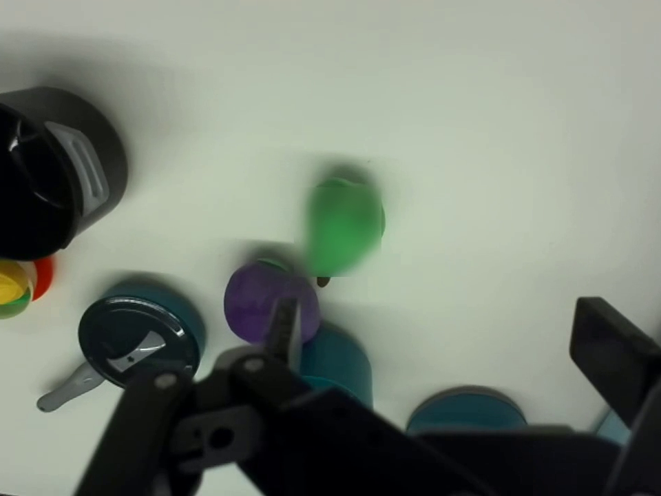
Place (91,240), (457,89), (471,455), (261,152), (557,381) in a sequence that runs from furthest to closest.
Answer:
(557,381)
(91,240)
(261,152)
(457,89)
(471,455)

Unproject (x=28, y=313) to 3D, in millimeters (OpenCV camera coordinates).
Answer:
(-295, 64, 498)

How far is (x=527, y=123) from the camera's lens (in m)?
0.387

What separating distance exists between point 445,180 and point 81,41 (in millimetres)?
299

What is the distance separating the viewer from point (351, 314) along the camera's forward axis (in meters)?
0.477

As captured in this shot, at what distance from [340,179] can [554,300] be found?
22.7cm

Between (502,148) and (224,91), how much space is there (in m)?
0.221

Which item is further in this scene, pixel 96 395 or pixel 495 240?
pixel 96 395

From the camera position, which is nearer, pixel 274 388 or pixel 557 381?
pixel 274 388

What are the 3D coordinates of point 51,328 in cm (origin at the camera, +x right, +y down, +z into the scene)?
(-27.7, 8.0, 50.4)

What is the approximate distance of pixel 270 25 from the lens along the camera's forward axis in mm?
368

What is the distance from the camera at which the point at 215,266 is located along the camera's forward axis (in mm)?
461

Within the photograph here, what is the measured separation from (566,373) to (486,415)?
0.090 m

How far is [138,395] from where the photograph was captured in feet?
0.342

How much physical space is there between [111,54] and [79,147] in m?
0.099

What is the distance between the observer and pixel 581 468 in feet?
0.281

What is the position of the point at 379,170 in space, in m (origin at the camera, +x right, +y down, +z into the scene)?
(0.040, -0.063, 0.411)

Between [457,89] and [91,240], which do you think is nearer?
[457,89]

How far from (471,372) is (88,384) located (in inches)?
14.95

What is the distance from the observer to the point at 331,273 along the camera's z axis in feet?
1.295

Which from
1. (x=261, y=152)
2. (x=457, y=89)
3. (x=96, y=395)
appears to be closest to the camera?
(x=457, y=89)

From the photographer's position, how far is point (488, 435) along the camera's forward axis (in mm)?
95

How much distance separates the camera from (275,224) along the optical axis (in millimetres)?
439
